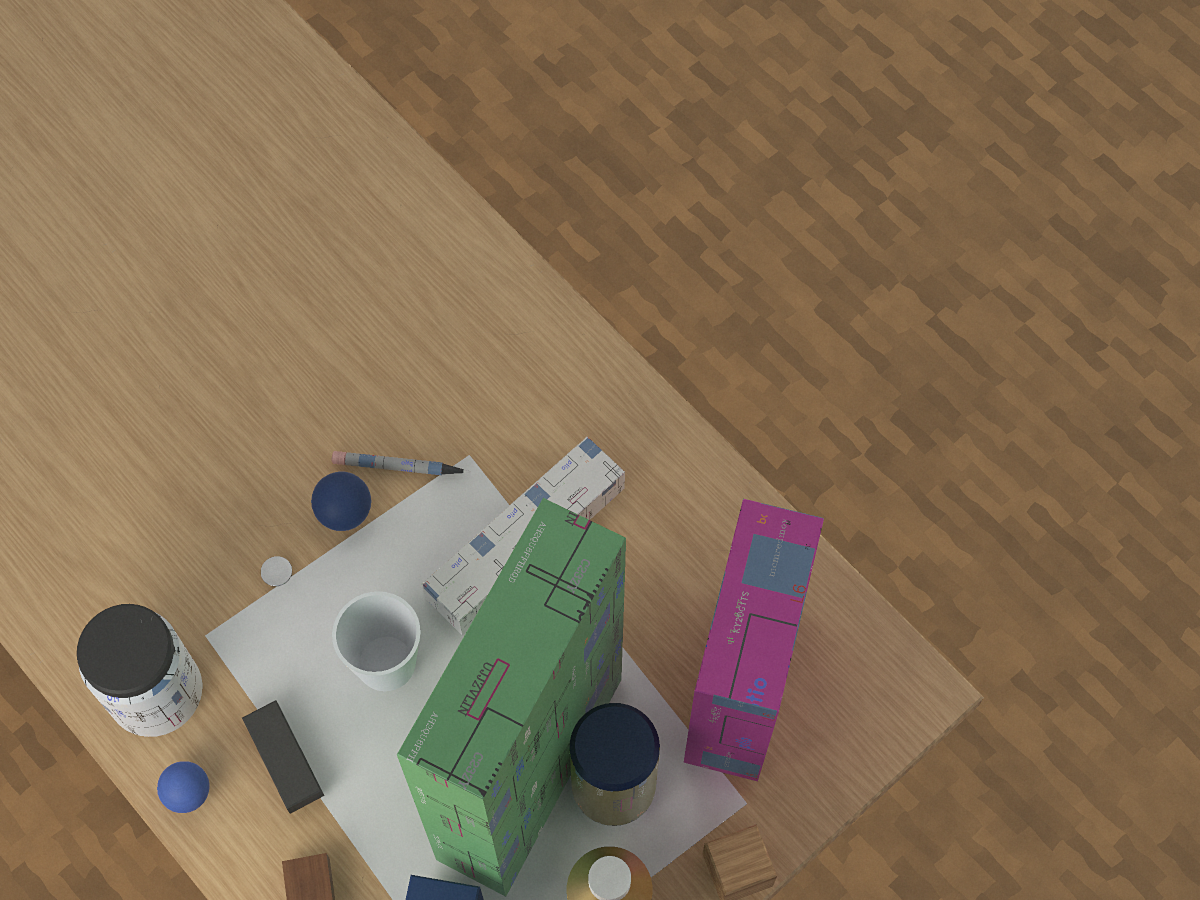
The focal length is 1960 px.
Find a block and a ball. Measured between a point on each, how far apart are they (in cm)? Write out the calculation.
Block: pixel (739, 864), depth ~ 147.7 cm
Ball: pixel (183, 787), depth ~ 150.3 cm
Gap across the image ~ 42.7 cm
Depth gap = 150.3 - 147.7 = 2.6 cm
Total distance = sqrt(gap across the image**2 + depth gap**2) = sqrt(42.7**2 + 2.6**2) = 42.8 cm
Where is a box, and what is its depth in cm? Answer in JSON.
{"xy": [518, 696], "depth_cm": 123.7}
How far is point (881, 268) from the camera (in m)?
2.42
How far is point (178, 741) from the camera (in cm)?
155.7
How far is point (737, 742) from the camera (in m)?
1.46
